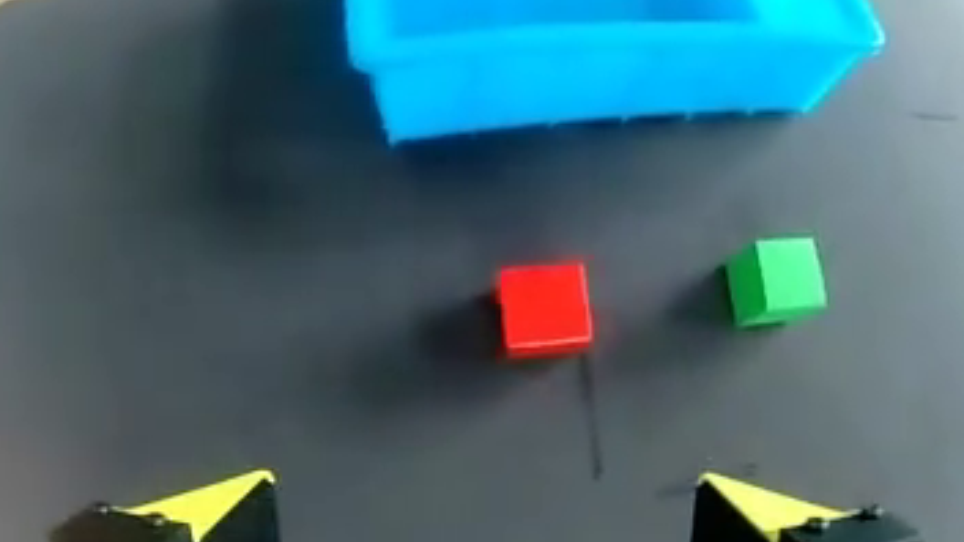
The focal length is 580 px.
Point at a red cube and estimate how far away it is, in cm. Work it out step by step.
Pixel: (540, 305)
Endpoints: (498, 315), (588, 307)
Size in pixels = √((588 − 498)² + (315 − 307)²) = 90 px
Real size ≈ 3.2 cm
Distance = focal length × real size ÷ size in pixels = 580 × 3.2 ÷ 90 = 20.6 cm
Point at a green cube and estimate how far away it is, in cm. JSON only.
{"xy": [773, 280], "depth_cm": 20.4}
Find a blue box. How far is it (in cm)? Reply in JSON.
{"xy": [609, 94], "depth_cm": 23.0}
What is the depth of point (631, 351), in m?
0.224
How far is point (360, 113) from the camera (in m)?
0.255
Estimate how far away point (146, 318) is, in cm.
22.5
